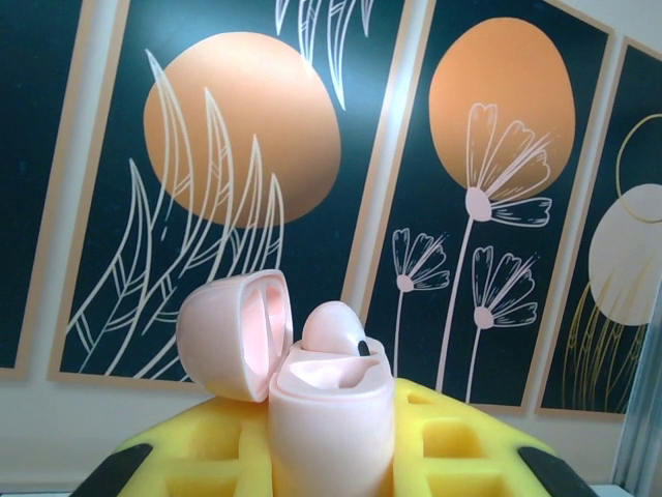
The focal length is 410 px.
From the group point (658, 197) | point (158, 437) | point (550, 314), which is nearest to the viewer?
point (158, 437)

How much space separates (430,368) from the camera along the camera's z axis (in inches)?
23.58

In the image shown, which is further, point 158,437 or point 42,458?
point 42,458

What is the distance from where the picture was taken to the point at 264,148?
491 mm

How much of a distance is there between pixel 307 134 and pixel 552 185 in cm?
40.0

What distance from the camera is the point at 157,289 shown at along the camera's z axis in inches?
18.47

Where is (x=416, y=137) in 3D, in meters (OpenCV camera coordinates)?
(0.118, -0.153, 0.552)

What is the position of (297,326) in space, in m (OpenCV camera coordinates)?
(-0.041, 0.098, 0.528)

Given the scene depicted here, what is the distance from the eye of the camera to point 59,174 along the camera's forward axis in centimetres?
42.7

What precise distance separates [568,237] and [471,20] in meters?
0.37

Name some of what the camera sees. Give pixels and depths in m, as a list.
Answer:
- rounded pink plastic charging case (331, 426): 0.059 m

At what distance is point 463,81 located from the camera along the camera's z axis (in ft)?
1.86

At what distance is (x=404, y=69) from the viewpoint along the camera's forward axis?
0.54 metres

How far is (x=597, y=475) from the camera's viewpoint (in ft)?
2.42

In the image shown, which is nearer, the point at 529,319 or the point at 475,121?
the point at 475,121

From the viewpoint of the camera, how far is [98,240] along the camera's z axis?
445 millimetres

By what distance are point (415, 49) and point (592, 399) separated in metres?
0.66

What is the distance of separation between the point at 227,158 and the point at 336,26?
21.4 centimetres
